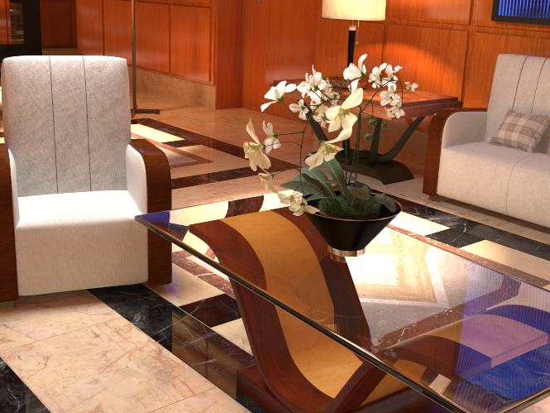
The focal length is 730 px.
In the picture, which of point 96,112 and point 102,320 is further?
point 96,112

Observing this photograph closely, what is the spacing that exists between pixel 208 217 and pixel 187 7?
559cm

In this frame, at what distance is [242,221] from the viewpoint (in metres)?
2.64

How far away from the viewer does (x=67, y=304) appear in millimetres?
3073

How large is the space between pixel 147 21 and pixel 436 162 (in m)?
4.95

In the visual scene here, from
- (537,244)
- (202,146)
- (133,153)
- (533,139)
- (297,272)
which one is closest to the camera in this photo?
(297,272)

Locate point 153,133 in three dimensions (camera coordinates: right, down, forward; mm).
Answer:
(-1068, -641, 6443)

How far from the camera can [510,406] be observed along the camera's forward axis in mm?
1530

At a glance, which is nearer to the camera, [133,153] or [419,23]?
[133,153]

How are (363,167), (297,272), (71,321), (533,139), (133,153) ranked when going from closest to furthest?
(297,272) < (71,321) < (133,153) < (533,139) < (363,167)

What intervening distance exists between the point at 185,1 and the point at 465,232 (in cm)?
479

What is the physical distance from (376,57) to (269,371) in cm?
397

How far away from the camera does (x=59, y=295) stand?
3.15 meters

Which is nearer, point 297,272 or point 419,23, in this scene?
point 297,272

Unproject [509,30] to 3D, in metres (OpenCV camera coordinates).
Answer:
(1.58, -1.19, 4.90)

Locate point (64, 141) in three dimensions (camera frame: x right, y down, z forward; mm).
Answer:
(-938, -289, 3278)

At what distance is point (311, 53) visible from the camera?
6949 millimetres

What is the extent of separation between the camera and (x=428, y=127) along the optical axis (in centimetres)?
554

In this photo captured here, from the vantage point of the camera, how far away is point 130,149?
10.9ft

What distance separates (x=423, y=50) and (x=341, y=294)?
3799 mm

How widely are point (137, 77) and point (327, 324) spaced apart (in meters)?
7.52

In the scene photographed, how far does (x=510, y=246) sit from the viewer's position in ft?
13.0

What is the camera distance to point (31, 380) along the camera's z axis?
8.19 ft
